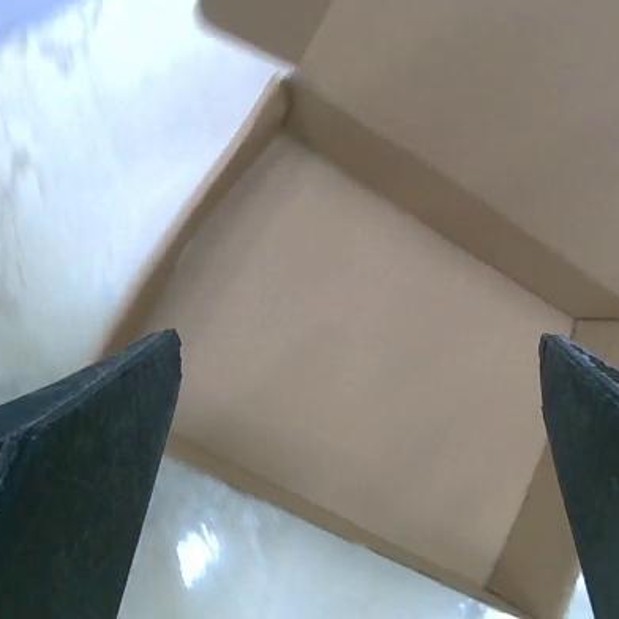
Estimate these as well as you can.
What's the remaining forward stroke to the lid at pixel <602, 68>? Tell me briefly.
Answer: 157 mm along the approach axis.
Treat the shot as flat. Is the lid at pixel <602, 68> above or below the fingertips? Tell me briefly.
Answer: The lid at pixel <602, 68> appears above the fingertips in the shot.
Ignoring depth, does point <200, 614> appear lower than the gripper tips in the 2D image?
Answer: Yes.
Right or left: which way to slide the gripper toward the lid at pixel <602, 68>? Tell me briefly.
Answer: Hmm, right.
